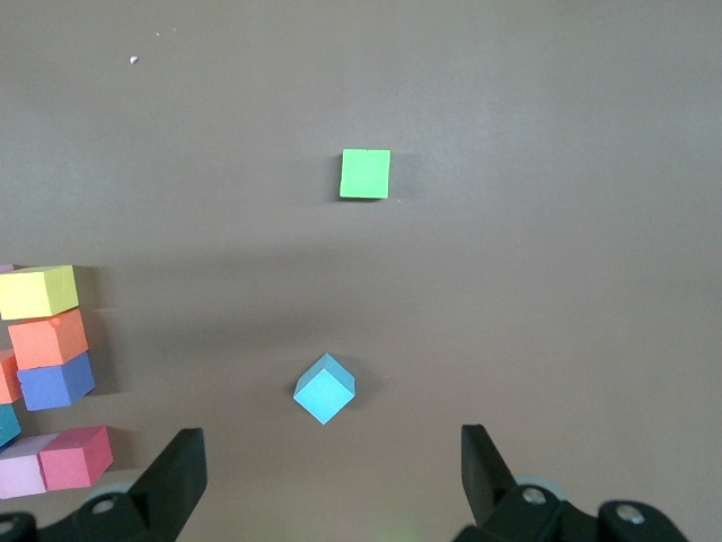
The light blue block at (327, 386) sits 43.9 cm from the gripper's fingertips.
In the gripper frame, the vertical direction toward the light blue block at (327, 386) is down.
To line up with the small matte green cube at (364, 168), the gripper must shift right.
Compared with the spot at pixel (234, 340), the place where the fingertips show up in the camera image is lower.
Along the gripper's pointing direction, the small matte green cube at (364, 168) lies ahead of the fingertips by 39.4 cm.
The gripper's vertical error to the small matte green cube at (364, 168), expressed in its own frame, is 14.3 cm up.
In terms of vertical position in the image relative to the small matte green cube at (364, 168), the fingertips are further down.
